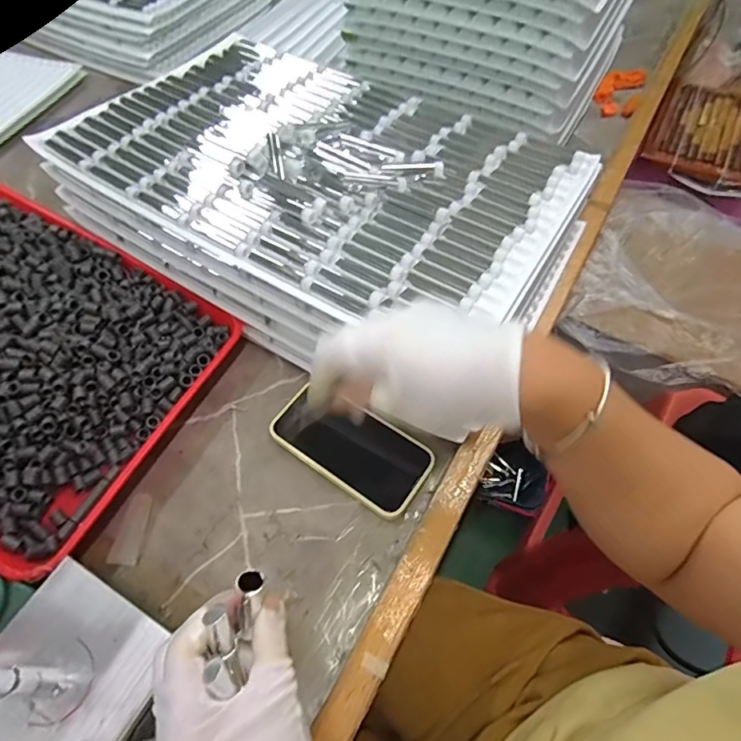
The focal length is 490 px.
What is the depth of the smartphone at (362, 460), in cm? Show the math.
Opposite edges: (286, 404), (418, 492)
Real span across the line of sight ≈ 14.9 cm
Apparent span = √((418 - 286)² + (492 - 404)²) = 159 px
Depth = focal length × real span / apparent span = 490 × 14.9 / 159 = 45.9 cm
